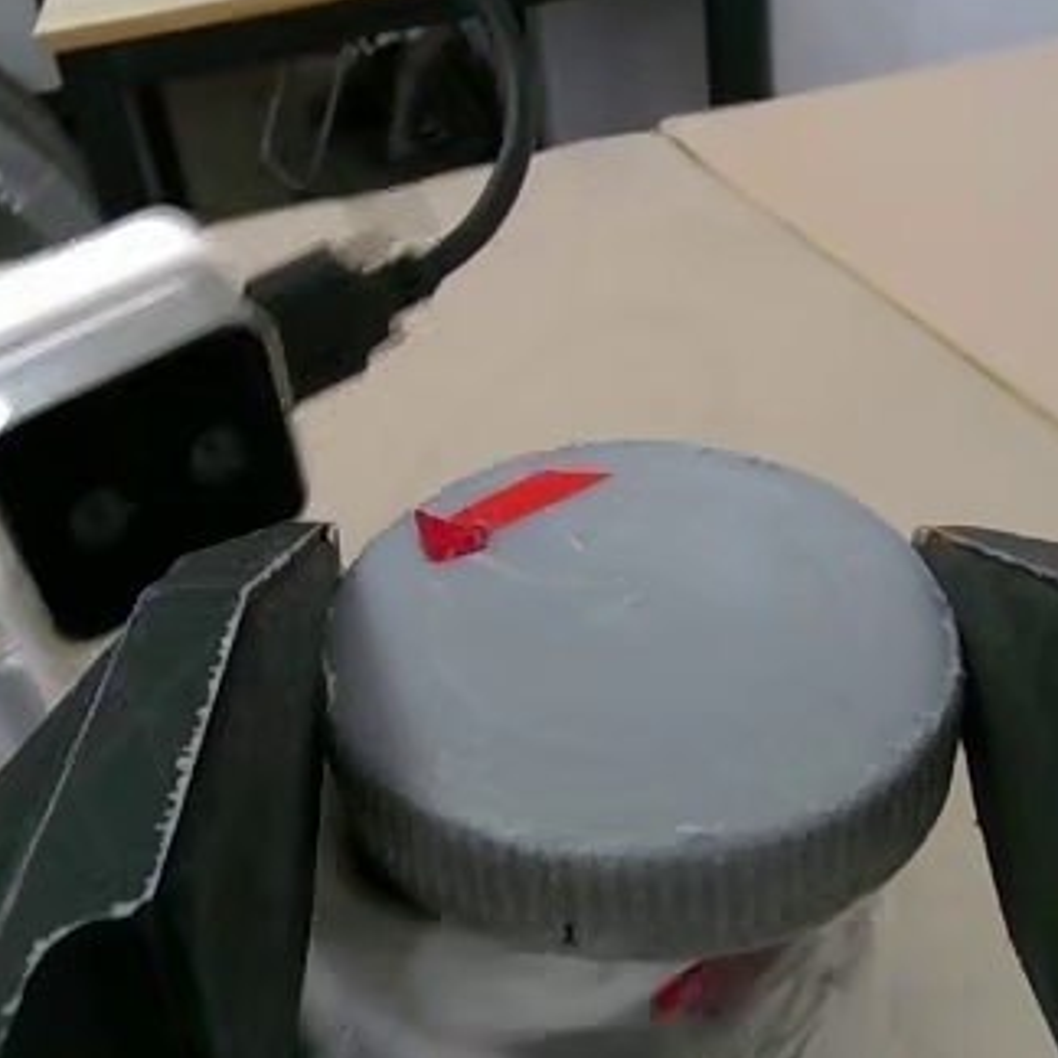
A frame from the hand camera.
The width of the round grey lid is 4.2 cm.
